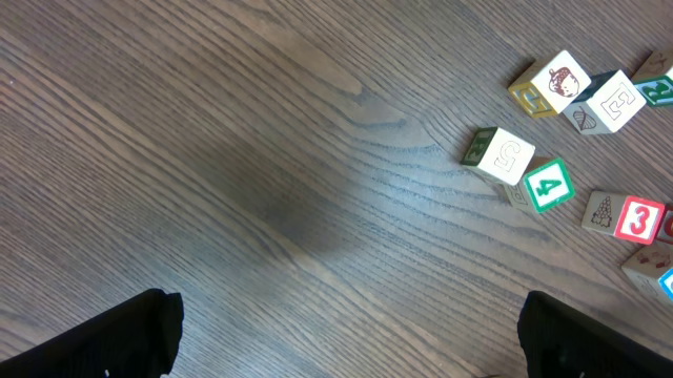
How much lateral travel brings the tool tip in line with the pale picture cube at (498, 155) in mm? right 107 mm
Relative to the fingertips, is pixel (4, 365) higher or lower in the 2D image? lower
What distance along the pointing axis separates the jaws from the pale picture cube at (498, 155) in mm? about 142 mm
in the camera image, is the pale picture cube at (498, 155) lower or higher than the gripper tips higher
